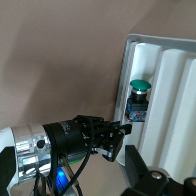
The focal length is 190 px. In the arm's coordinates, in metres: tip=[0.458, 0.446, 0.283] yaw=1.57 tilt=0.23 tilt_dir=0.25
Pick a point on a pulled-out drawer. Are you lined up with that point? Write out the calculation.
Pulled-out drawer: at (178, 90)
Spot straight below the gripper: (69, 67)
Gap right in the picture: about 0.141 m
Gap up in the picture: about 0.019 m, after correcting for the viewing angle (in raw pixels, the point is below the landing spot)
Picture right, in the arm's axes = (cos(yaw), sin(yaw)) = (cos(1.57), sin(1.57)) = (0.001, 1.000)
Picture up, in the arm's axes = (-sin(yaw), cos(yaw)) = (-1.000, 0.001)
Move = gap right * picture right + gap up * picture up = 0.141 * (0.001, 1.000) + 0.019 * (-1.000, 0.001) = (-0.019, 0.141) m
Goal = tip + move = (0.458, 0.446) + (-0.019, 0.141) = (0.439, 0.587) m
Length of the move = sqrt((-0.019)^2 + 0.141^2) = 0.142 m
Lined up (within 0.02 m)? 0.142 >= 0.02, so no
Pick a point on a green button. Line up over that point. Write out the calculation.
Green button: at (138, 101)
Spot straight below the gripper: (69, 67)
Gap right in the picture: about 0.124 m
Gap up in the picture: about -0.036 m
Picture right, in the arm's axes = (cos(yaw), sin(yaw)) = (cos(1.57), sin(1.57)) = (0.001, 1.000)
Picture up, in the arm's axes = (-sin(yaw), cos(yaw)) = (-1.000, 0.001)
Move = gap right * picture right + gap up * picture up = 0.124 * (0.001, 1.000) + (-0.036) * (-1.000, 0.001) = (0.036, 0.124) m
Goal = tip + move = (0.458, 0.446) + (0.036, 0.124) = (0.494, 0.570) m
Length of the move = sqrt(0.036^2 + 0.124^2) = 0.129 m
Lined up already (within 0.02 m)? 0.129 >= 0.02, so no
